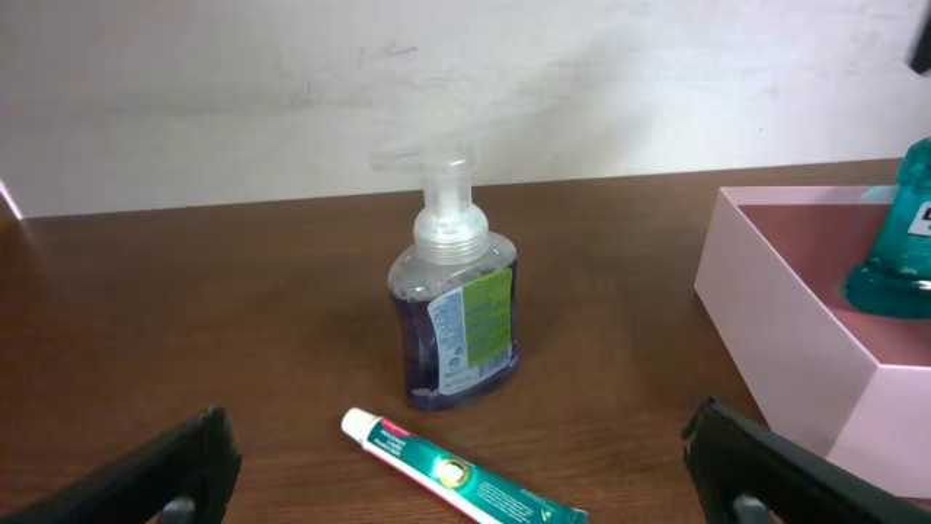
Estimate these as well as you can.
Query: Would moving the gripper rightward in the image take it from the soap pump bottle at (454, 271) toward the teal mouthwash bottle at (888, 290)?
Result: Yes
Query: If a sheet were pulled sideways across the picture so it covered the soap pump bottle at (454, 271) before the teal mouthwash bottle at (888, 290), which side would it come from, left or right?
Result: Left
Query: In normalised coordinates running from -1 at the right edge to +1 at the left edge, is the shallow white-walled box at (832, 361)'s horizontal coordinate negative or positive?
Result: Negative
